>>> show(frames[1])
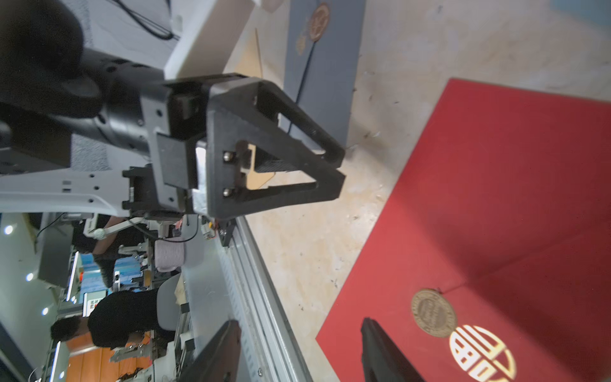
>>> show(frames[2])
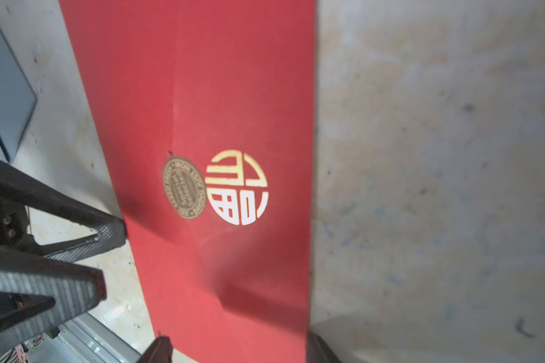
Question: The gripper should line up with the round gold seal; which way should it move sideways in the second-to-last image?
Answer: right

